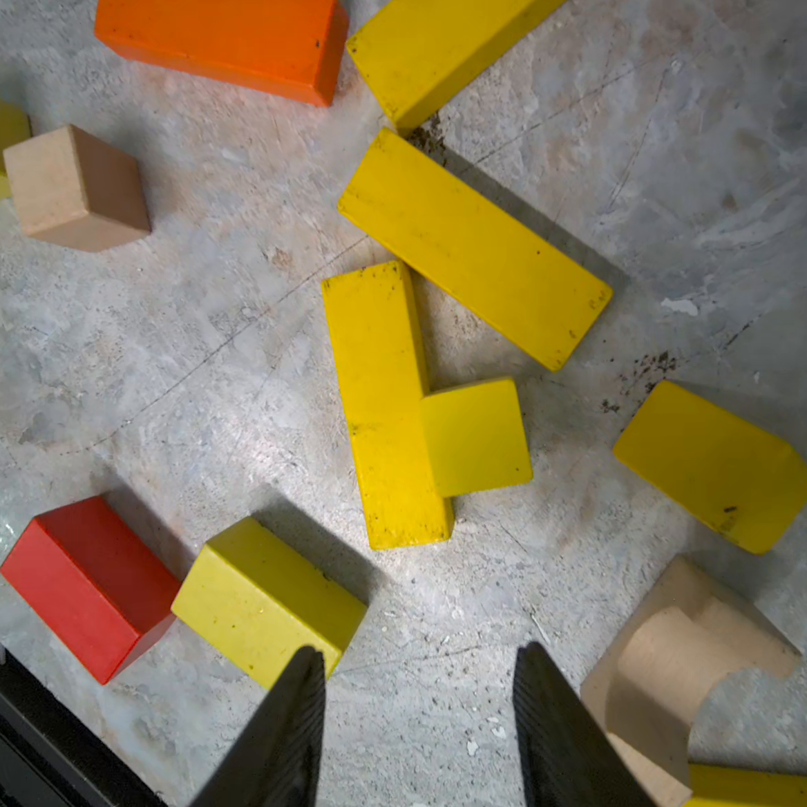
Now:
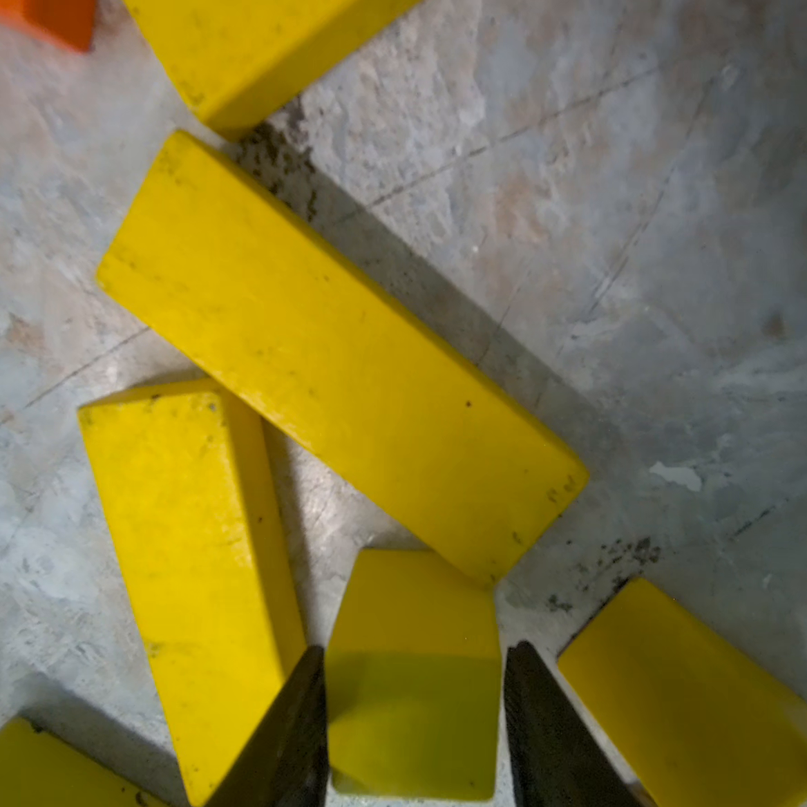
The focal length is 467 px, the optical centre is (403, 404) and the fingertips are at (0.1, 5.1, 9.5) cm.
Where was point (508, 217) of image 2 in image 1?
[555, 159]
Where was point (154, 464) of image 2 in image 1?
[362, 306]
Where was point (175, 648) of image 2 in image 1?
[367, 426]
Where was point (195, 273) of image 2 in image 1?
[389, 196]
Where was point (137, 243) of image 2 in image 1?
[360, 184]
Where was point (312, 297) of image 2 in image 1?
[450, 202]
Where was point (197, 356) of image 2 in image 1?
[387, 241]
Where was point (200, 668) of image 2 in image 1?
[382, 439]
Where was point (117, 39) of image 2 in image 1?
[345, 98]
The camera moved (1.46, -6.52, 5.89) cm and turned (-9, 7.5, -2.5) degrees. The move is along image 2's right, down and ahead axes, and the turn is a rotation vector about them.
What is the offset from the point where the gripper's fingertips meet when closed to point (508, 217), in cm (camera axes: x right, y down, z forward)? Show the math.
In image 1: (555, 159)
Lens distortion: small, but non-square pixels can throw off triangulation
Depth ≈ 8.8 cm
Right of the camera ≈ 2.0 cm
Down from the camera ≈ -3.3 cm
Offset = (right, down, depth) - fingertips = (2.0, -3.3, 8.8) - (0.1, 5.1, 9.5) = (1.9, -8.4, -0.7) cm
Would closing now pinch that exact spot? no
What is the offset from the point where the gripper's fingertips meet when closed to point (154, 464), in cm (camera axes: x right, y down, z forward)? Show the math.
In image 1: (362, 306)
Lens distortion: small
Corrected for the turn = (362, 306) rotated by (9, -7.5, 2.5) degrees = (302, 220)
Parallax in y = 220 - 464 = -244 px
Pixels from centre = 220 - 404 = -184 px
Depth = (focal length * move down - pixels from centre * move ahead) / parallax = (467 * (-6.52) - (-184) * 5.89) / (-244) = (-3044.84 - (-1083.76)) / (-244) = -1961.08 / (-244) = 8.0 cm
Right of the camera = (x - centre x) * depth / focal length = (154 - 403) * 8.0 / 467 = -4.3 cm
Down from the camera = (y - centre y) * depth / focal length = (464 - 404) * 8.0 / 467 = 1.0 cm
Offset = (right, down, depth) - fingertips = (-4.3, 1.0, 8.0) - (0.1, 5.1, 9.5) = (-4.4, -4.1, -1.5) cm
Would closing now pinch that exact spot? no
